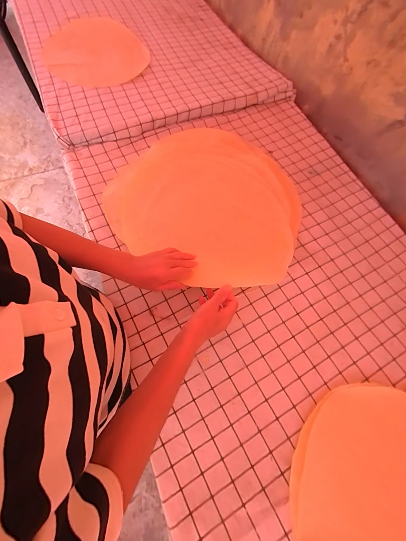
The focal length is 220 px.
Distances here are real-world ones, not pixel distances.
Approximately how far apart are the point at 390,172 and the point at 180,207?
632mm

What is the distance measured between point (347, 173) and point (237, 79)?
0.485 metres

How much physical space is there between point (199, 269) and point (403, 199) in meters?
0.661

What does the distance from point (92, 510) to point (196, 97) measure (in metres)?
0.892

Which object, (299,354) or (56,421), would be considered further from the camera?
(299,354)

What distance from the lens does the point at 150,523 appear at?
3.266 ft

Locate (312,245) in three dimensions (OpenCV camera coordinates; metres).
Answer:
(0.277, -0.073, 0.600)

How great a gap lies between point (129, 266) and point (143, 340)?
0.173 m

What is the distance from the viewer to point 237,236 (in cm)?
53.8

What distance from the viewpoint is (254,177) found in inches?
23.04

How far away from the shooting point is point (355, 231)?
629 mm

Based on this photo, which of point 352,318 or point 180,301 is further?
point 352,318

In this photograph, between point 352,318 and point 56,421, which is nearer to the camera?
point 56,421

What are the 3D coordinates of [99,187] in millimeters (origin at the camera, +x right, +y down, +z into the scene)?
(-286, -231, 558)

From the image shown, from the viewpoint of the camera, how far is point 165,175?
1.874ft

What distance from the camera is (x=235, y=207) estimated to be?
0.561 meters

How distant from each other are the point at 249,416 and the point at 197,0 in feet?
5.096

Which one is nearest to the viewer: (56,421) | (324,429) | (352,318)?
(56,421)

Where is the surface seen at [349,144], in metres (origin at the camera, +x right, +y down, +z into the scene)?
(0.473, -0.421, 0.728)

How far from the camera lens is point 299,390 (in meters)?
0.498

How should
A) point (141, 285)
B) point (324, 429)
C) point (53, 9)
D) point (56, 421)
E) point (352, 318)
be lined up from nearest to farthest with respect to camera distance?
point (56, 421) < point (141, 285) < point (324, 429) < point (352, 318) < point (53, 9)

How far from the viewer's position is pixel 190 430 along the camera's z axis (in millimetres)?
453

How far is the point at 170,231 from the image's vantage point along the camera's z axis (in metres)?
0.525
